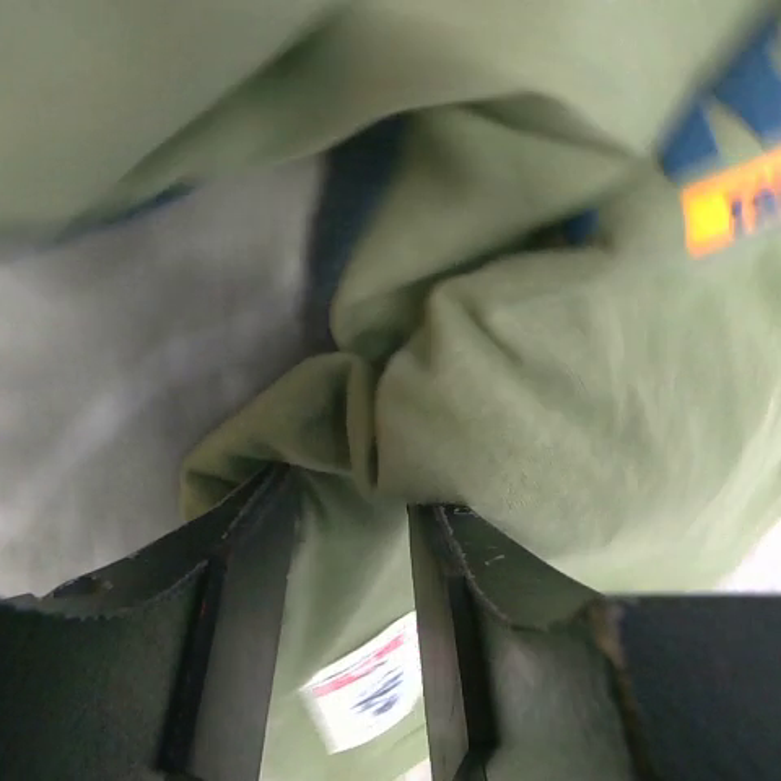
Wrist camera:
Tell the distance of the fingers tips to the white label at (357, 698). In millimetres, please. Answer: 97
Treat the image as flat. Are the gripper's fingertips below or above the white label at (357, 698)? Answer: above
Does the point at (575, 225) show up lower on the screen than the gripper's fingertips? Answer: no
